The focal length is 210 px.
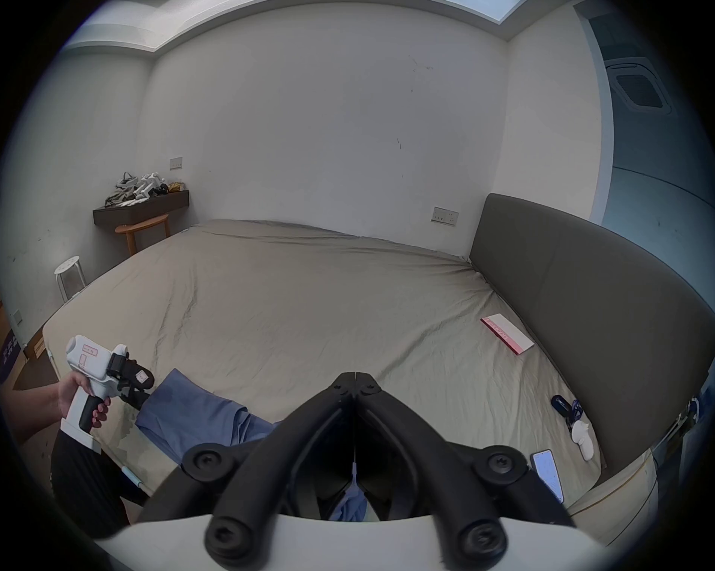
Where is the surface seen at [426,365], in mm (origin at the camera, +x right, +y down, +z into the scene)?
(180, 208, 512)

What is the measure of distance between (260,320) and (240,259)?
1.511 ft

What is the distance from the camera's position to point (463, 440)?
12.82 inches

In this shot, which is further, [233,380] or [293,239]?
[293,239]

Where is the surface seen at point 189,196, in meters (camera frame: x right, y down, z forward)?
(-1.410, -0.747, 1.317)

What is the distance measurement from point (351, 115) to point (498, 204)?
1.04 metres

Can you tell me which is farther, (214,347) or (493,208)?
(493,208)

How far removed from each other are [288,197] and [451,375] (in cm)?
137.9

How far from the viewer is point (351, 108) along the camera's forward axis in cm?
101.5

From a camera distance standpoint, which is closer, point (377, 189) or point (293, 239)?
point (293, 239)

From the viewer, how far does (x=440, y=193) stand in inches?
48.58

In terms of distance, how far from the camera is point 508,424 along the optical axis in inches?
13.76

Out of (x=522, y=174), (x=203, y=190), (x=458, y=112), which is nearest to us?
(x=522, y=174)

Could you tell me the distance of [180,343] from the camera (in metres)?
0.41

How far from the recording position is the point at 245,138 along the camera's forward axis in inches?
43.84

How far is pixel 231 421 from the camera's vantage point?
10.76 inches

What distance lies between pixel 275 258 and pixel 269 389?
2.200 ft

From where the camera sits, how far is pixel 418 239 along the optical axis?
54.93 inches

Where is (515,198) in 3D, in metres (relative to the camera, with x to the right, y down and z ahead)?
(0.849, -0.471, 0.872)

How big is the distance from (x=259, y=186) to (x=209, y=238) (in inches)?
20.45

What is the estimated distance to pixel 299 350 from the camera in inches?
19.54

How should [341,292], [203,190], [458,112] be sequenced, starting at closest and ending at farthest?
[341,292] < [458,112] < [203,190]

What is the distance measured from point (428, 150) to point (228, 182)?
141.2cm
